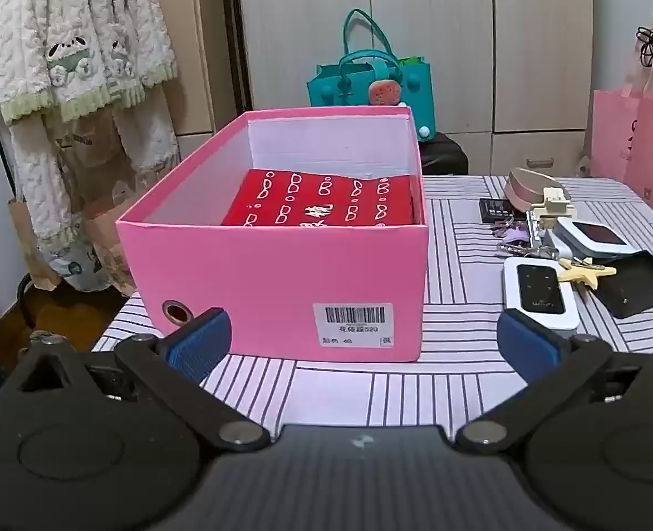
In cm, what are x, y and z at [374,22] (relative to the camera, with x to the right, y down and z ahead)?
(11.9, -64.1, 96.3)

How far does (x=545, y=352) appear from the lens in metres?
0.097

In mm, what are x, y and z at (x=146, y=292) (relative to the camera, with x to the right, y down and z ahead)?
(-132, 22, 286)

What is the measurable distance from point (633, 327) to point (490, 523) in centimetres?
32.1

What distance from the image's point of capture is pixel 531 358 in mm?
105

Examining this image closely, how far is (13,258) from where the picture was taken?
49.38 inches

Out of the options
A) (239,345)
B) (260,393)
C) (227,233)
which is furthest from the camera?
(239,345)

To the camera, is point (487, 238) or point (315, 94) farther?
point (315, 94)

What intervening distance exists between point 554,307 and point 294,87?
984 mm

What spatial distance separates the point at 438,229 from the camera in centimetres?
42.8

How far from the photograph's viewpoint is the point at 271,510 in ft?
0.157

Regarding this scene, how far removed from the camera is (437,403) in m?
0.250

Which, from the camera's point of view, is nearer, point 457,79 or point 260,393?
point 260,393

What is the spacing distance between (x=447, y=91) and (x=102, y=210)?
1.069 meters

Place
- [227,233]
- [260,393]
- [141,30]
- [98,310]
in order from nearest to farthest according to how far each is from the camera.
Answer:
[227,233]
[260,393]
[141,30]
[98,310]

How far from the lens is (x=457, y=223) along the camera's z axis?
0.437 metres

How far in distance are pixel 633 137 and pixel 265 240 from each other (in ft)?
3.195

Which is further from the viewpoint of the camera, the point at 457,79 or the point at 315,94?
the point at 457,79

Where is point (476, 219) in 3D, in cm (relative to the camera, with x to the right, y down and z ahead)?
(16.6, -4.9, 43.9)

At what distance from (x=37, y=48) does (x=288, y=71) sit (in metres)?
0.672

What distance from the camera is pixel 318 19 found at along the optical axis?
0.965 meters

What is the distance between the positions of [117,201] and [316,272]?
3.539 ft

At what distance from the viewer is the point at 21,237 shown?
1.165 meters
